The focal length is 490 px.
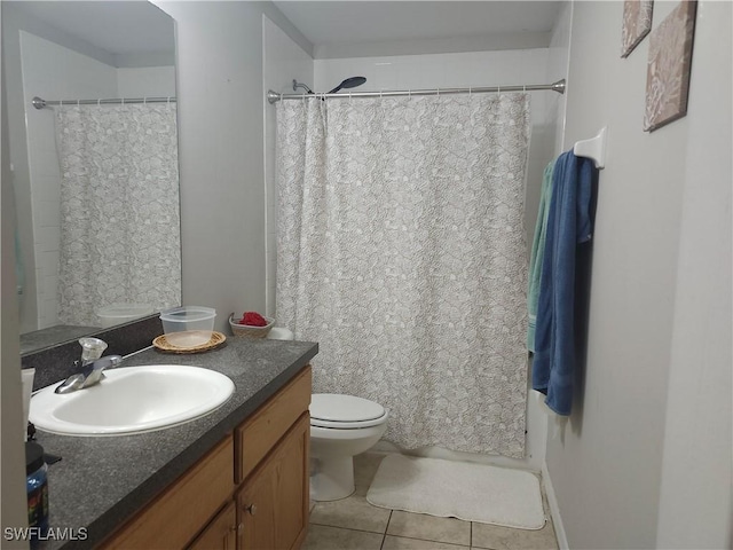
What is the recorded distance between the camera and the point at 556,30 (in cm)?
247

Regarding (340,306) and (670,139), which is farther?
(340,306)

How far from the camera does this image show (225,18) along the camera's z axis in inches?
77.8

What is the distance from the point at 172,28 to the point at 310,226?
1060 millimetres

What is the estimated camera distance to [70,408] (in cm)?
111

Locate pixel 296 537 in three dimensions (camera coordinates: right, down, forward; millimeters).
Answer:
(-240, 897, 1655)

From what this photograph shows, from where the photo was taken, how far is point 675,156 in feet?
2.97

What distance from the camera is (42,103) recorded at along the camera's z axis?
1205mm

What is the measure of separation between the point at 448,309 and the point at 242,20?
162 cm

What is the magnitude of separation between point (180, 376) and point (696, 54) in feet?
4.40

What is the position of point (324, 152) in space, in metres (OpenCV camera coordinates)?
(-0.21, -0.61, 2.44)

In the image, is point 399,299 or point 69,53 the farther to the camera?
point 399,299

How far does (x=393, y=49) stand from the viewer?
2.87 meters

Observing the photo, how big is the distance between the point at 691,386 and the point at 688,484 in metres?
0.15

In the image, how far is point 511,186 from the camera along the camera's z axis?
88.7 inches

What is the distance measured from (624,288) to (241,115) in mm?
1693

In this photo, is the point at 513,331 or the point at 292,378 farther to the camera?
the point at 513,331

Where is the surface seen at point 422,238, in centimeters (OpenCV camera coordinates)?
(27, -18, 236)

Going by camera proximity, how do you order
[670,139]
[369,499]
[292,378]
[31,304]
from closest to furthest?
1. [670,139]
2. [31,304]
3. [292,378]
4. [369,499]

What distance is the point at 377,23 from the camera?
261cm

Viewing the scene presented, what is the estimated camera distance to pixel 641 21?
1102mm

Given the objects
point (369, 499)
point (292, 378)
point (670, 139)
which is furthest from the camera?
point (369, 499)

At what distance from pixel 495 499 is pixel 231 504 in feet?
4.87
